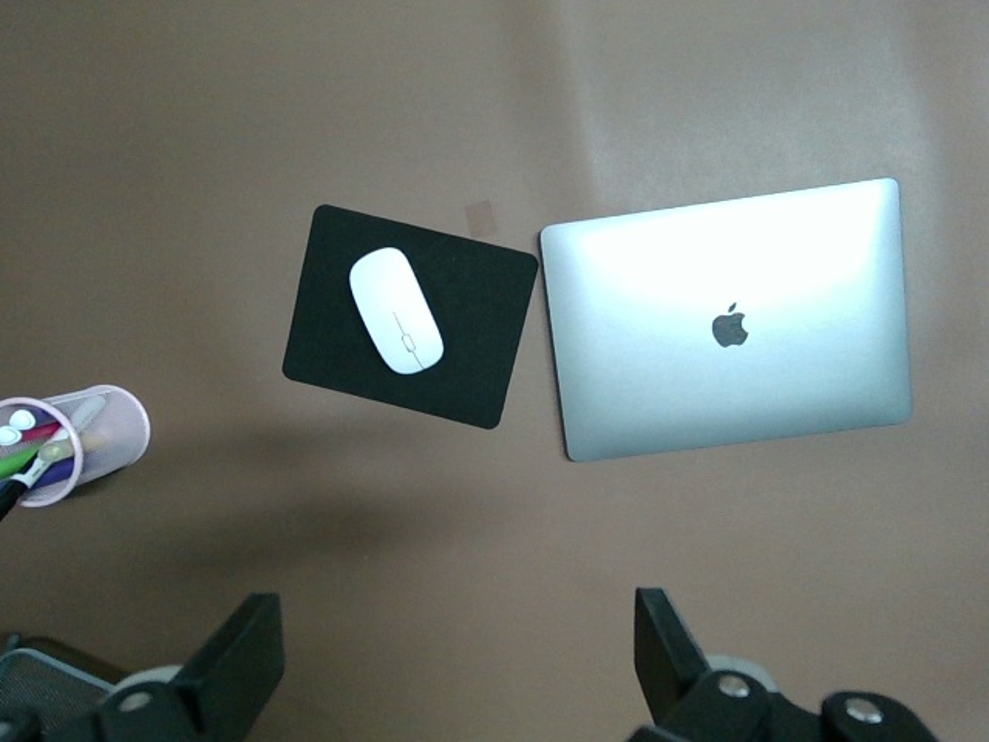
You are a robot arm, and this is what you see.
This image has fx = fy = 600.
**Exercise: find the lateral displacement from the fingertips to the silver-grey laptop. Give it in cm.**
Right: 21.8 cm

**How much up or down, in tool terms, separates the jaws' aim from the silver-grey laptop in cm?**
Up: 8.0 cm

